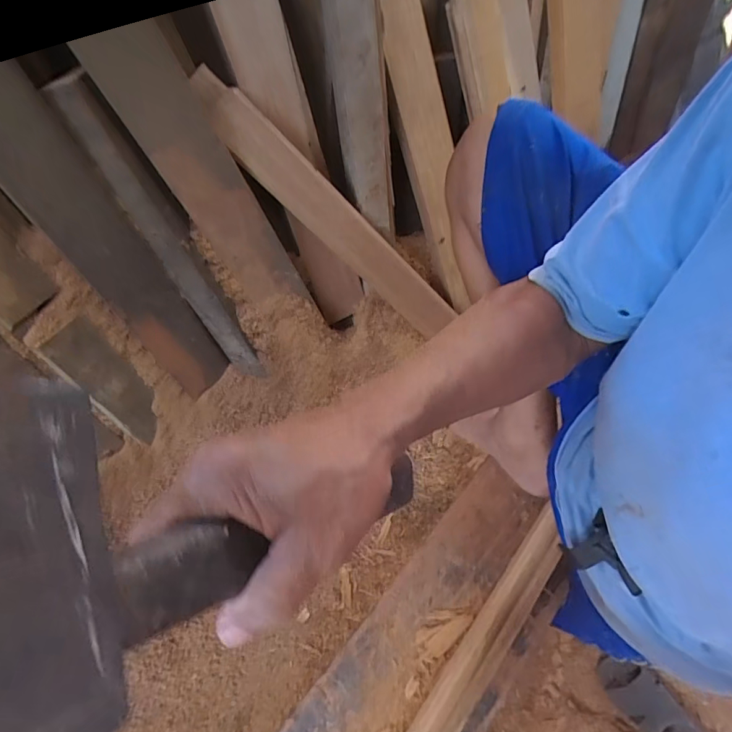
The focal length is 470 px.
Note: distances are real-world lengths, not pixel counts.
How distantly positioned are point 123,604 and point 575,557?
42.1 centimetres

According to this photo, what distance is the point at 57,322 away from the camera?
77.7 centimetres

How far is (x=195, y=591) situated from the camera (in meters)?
0.19

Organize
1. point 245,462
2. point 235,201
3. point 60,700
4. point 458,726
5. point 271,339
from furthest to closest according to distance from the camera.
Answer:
point 271,339, point 235,201, point 458,726, point 245,462, point 60,700

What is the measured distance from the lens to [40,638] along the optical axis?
0.13 meters

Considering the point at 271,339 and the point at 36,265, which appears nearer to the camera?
the point at 36,265

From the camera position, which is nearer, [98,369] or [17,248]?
[17,248]

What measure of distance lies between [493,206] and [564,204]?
7.3 centimetres

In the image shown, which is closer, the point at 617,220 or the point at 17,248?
the point at 617,220

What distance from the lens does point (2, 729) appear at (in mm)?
121

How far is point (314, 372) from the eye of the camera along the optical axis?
107.6 cm

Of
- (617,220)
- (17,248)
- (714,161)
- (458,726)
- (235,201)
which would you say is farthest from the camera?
(235,201)

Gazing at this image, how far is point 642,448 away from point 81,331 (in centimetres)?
84.4

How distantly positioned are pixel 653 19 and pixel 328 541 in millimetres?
2075

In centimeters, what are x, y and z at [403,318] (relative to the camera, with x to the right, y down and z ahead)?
(8.2, -10.4, 103.4)

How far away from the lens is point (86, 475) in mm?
159

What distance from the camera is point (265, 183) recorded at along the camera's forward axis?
2.635 feet

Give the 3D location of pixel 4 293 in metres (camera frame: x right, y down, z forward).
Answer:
(-0.539, -0.108, 0.702)

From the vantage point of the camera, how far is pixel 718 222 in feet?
0.76

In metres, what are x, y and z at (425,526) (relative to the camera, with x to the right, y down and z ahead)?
(0.123, 0.335, 0.986)

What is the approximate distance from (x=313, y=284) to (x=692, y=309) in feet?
2.83

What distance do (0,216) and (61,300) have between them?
14.9 cm

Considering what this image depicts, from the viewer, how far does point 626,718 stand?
1063 millimetres
